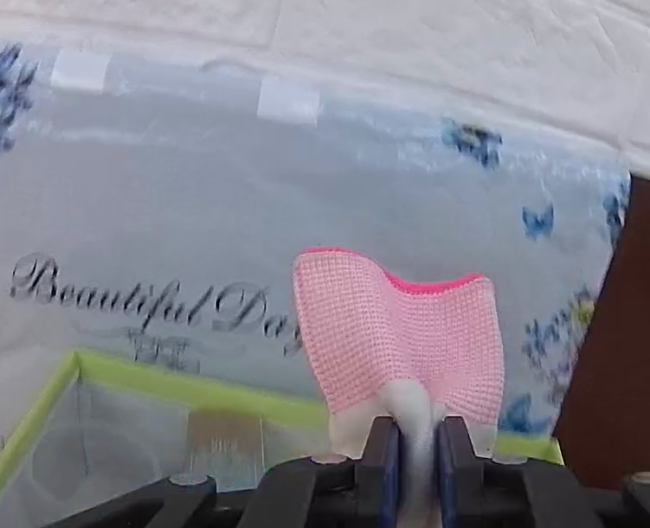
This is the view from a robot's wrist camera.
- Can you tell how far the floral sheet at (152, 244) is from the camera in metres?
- 0.324 m
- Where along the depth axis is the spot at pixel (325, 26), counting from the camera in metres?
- 0.310 m
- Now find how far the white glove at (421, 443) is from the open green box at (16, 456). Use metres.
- 0.218 m
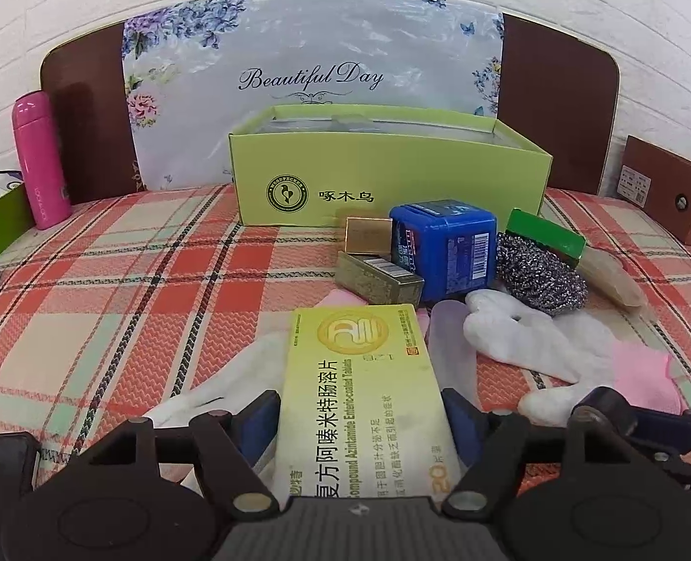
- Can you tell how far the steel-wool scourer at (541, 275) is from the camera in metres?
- 0.214 m
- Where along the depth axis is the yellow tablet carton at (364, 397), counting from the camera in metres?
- 0.133 m
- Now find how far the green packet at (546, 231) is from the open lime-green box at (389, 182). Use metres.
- 0.133 m
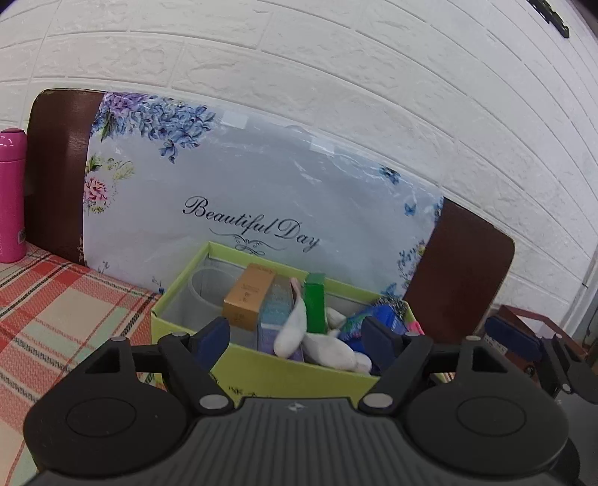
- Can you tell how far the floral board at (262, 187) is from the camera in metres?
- 0.319 m
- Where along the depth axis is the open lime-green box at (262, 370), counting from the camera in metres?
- 0.205 m
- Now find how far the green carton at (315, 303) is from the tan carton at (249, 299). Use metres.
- 0.066 m
